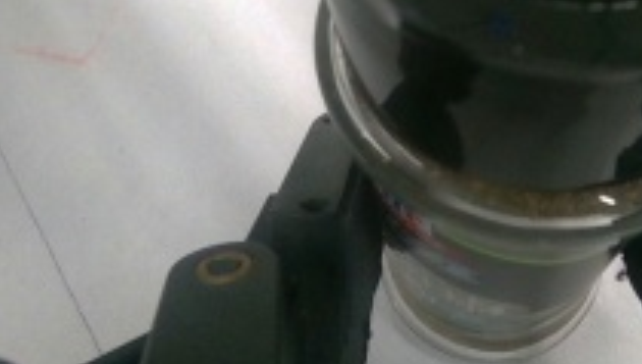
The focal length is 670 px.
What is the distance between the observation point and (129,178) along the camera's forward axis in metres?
0.151

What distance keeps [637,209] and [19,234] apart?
0.433 feet

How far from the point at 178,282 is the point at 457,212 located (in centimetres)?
2.8

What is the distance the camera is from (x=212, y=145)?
0.151m

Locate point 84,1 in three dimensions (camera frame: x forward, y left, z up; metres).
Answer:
(0.173, 0.057, 0.045)

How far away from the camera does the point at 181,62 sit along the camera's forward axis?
16.1cm

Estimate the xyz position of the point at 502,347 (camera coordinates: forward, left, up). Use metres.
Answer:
(0.106, -0.029, -0.027)

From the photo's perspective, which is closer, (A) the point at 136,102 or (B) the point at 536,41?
(B) the point at 536,41

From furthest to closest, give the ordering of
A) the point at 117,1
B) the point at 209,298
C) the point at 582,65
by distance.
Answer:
the point at 117,1, the point at 209,298, the point at 582,65

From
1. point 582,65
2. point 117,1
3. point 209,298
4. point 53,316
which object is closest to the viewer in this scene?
point 582,65

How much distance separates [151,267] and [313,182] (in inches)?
2.91

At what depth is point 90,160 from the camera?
15.4 cm

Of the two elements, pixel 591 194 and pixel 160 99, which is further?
pixel 160 99

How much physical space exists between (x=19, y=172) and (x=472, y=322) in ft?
0.361

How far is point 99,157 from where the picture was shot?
0.154 m

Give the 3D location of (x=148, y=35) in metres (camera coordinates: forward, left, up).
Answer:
(0.165, 0.040, 0.035)

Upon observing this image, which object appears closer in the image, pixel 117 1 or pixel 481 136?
pixel 481 136

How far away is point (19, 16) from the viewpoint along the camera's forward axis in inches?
6.85

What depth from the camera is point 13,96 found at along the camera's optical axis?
0.539 feet

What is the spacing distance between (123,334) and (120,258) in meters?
0.015

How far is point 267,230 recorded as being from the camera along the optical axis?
0.240 ft

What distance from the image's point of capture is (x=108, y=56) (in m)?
0.165

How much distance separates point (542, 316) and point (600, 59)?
2.25 inches
